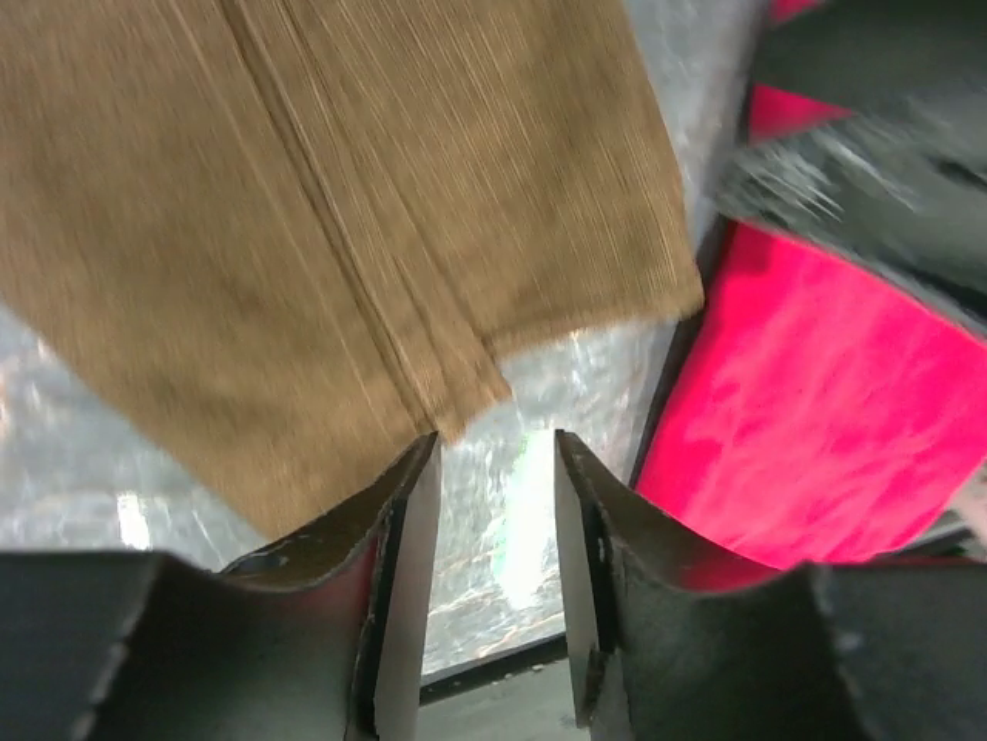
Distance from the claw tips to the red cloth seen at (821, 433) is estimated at 18.0 cm.
